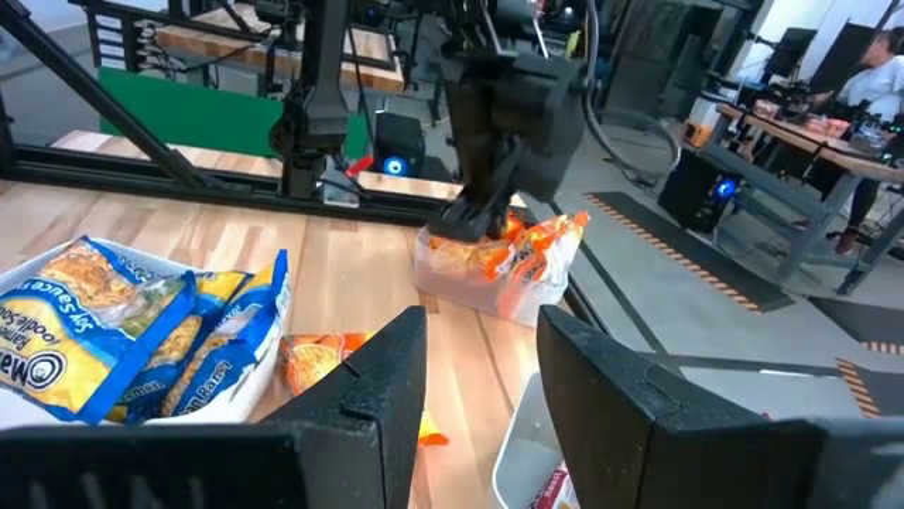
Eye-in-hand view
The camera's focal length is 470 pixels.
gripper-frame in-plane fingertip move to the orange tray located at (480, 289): Right by 1.0 inches, down by 7.0 inches.
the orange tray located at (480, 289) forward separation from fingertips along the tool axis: 15.9 inches.
